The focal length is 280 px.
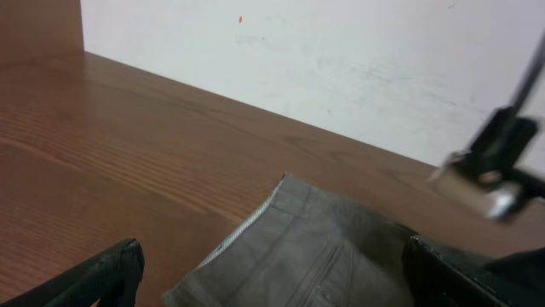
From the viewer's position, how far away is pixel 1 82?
440 mm

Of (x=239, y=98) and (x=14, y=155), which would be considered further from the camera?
(x=239, y=98)

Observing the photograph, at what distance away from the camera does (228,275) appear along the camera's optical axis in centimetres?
26.4

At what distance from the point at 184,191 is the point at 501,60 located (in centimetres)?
58.3

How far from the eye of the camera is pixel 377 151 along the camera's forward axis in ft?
1.936

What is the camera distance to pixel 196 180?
36.8 centimetres

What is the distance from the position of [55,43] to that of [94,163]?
397 millimetres

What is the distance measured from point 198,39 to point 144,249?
1.489ft

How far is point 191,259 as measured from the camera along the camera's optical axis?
270 mm

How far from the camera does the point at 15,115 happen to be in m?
0.380

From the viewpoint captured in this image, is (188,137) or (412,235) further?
(188,137)

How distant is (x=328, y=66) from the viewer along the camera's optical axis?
55.2 centimetres

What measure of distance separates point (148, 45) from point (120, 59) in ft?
0.278

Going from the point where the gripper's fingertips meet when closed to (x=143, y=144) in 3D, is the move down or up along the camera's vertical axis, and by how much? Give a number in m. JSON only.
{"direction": "up", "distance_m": 0.048}

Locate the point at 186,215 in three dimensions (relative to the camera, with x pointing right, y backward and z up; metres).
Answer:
(-0.101, -0.315, -0.070)

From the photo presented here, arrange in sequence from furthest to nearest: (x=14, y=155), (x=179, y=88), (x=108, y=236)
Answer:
(x=179, y=88)
(x=14, y=155)
(x=108, y=236)

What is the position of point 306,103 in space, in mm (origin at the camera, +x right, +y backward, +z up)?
(68, -596, 109)

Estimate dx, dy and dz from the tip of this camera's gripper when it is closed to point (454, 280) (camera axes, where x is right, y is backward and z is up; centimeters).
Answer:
(4.7, 2.5, 0.1)

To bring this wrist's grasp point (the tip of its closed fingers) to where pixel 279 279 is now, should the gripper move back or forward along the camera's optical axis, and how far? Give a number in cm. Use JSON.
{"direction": "forward", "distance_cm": 18.0}

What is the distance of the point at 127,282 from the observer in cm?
8.5

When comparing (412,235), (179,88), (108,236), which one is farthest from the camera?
(179,88)

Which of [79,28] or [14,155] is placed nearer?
[14,155]

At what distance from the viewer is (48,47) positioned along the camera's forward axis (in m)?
0.554

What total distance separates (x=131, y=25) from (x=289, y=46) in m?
0.345

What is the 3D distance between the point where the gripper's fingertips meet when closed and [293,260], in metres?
0.218

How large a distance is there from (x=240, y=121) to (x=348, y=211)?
272 millimetres

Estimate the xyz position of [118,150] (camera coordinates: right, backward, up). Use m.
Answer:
(-0.213, -0.376, 0.005)
